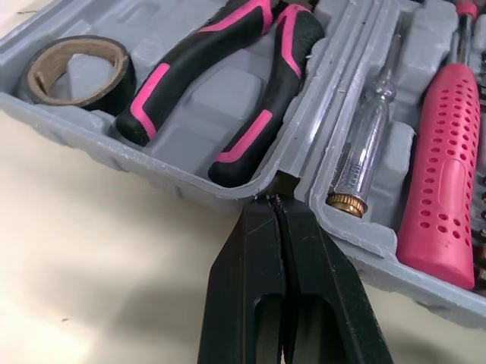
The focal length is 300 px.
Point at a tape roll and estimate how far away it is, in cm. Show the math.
Pixel: (44, 68)
Edges: (27, 63), (135, 80)
Size in pixels = sqrt((135 - 27)^2 + (80 - 63)^2) = 109 px
Real size ≈ 4.3 cm
Distance from the camera = focal length * real size / size in pixels = 300 * 4.3 / 109 = 11.8 cm
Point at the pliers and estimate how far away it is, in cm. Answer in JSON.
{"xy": [241, 20], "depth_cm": 13.6}
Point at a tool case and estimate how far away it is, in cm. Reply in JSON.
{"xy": [346, 58], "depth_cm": 13.1}
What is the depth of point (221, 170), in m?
0.102
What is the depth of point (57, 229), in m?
0.101
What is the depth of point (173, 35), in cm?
13.5
